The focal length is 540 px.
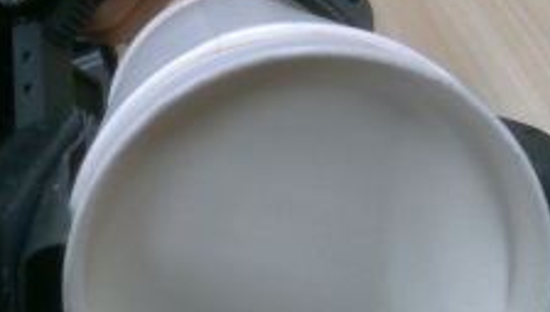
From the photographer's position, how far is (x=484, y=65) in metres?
0.262

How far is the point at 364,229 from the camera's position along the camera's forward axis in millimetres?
71

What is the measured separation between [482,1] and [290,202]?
0.839 ft

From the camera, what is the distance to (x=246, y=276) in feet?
0.234

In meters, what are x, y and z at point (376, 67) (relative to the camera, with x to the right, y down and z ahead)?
(0.012, -0.010, 0.063)

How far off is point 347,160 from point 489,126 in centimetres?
1.8

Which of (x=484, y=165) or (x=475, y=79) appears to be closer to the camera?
(x=484, y=165)

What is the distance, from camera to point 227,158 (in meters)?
0.066

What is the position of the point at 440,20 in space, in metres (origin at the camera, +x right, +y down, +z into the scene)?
(0.086, -0.071, 0.283)

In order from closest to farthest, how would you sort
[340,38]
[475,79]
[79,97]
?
[340,38]
[79,97]
[475,79]

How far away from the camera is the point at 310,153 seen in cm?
6.7

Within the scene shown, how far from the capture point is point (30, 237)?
2.72 inches

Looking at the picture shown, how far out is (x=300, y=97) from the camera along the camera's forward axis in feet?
0.212

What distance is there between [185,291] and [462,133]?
0.041 meters

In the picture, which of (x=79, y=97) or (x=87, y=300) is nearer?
(x=87, y=300)

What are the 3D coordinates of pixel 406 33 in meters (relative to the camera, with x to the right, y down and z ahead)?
(0.069, -0.065, 0.284)

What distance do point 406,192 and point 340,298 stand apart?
0.016m

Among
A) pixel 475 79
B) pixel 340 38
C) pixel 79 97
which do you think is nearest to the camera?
pixel 340 38

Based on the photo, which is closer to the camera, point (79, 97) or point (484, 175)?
point (484, 175)

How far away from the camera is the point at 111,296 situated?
0.228 feet

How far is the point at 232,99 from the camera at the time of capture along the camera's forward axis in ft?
0.209

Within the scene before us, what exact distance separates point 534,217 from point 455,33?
22.3 centimetres
